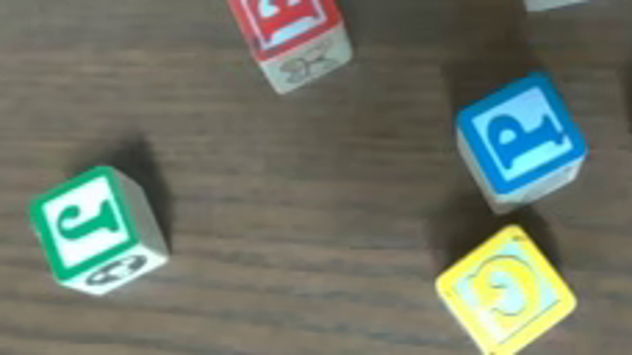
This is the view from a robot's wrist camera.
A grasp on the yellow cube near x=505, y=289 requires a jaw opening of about 3.1 centimeters.
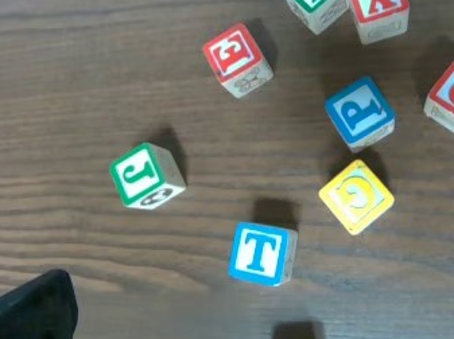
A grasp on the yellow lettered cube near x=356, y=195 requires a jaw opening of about 3.0 centimeters.
